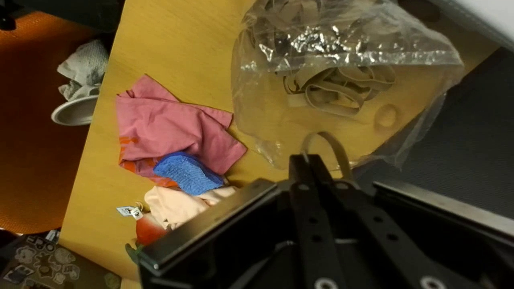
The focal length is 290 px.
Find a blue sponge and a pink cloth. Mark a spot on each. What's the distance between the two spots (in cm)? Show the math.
Blue sponge: at (179, 167), depth: about 46.9 cm
Pink cloth: at (166, 127), depth: about 47.8 cm
Offset across the image: about 6.8 cm
Depth offset = 47.8 - 46.9 = 0.9 cm
Straight-line distance = sqrt(offset across the image^2 + depth offset^2) = sqrt(6.8^2 + 0.9^2) = 6.9 cm
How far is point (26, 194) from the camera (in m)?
0.719
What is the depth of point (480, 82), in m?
0.429
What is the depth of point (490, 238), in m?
0.090
